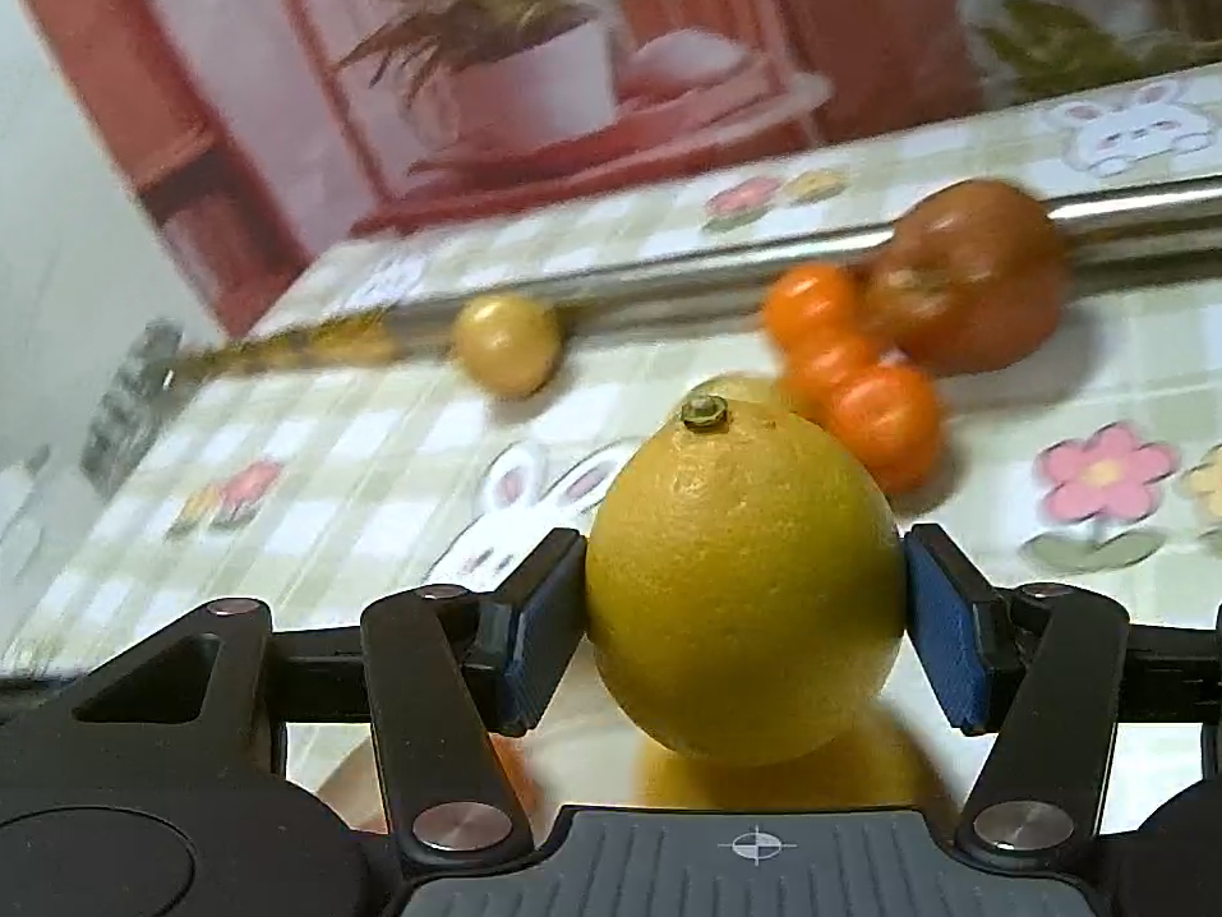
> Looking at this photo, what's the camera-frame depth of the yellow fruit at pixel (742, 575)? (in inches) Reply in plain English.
Roughly 4.7 inches from the viewpoint.
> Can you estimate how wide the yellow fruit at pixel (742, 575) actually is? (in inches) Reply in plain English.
1.7 inches
